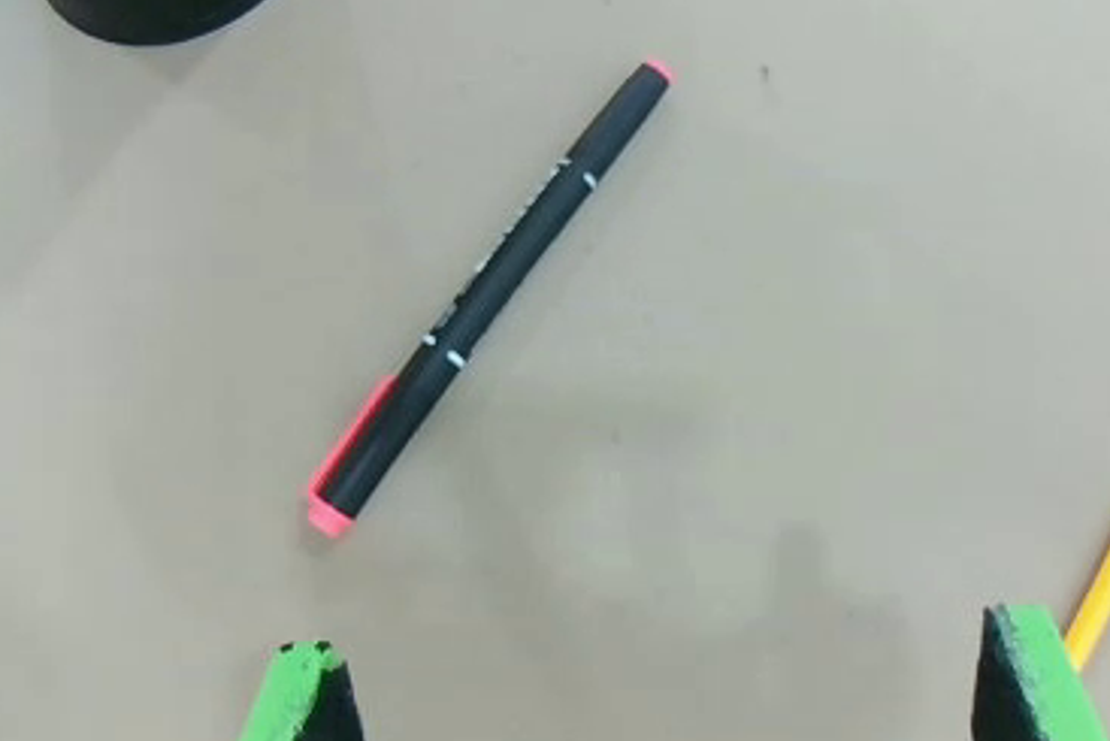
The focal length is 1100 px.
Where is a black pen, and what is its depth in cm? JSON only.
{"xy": [400, 403], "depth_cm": 23.7}
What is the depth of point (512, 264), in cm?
24.3
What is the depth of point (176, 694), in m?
0.231
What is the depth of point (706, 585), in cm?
24.9
